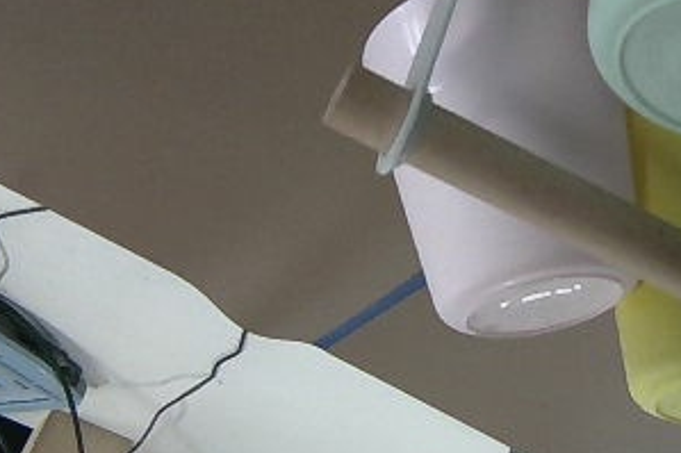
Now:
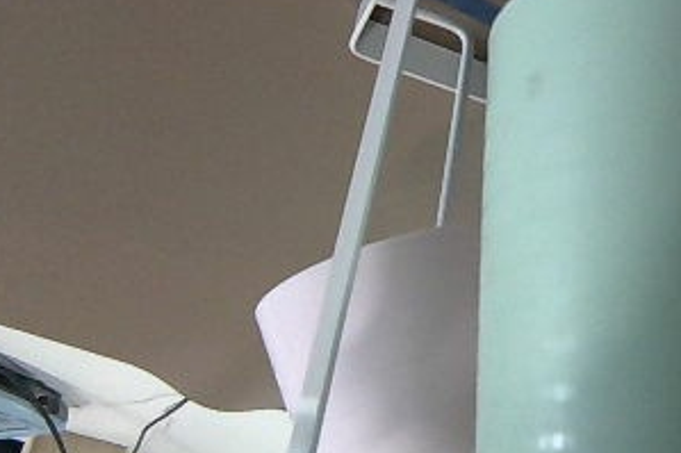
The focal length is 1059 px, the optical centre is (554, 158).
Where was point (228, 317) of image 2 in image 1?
[290, 218]
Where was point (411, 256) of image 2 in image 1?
out of view
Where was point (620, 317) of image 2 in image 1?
out of view
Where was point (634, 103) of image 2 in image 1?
out of view
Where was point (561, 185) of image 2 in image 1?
out of view
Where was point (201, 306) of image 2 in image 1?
[263, 200]
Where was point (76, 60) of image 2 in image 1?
out of view
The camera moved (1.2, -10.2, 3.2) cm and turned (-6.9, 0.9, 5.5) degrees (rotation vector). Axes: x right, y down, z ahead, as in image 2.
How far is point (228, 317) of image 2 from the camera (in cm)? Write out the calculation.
Match in image 1: (290, 218)
Lens distortion: small
With the camera's turn undone = (290, 218) rotated by (6.9, -0.9, -5.5) degrees = (273, 116)
Parallax in y = 116 − 317 = -201 px
Pixels from centre = 116 − 158 = -42 px
Depth = (focal length × move down − pixels from centre × move ahead) / parallax = (1059 × (-10.2) − (-42) × 3.2) / (-201) = (-10801.8 − (-134.4)) / (-201) = -10667.4 / (-201) = 53.1 cm
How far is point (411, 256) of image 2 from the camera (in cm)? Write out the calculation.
Match in image 1: out of view, so can't triangulate
Estimated depth ≈ 25.0 cm
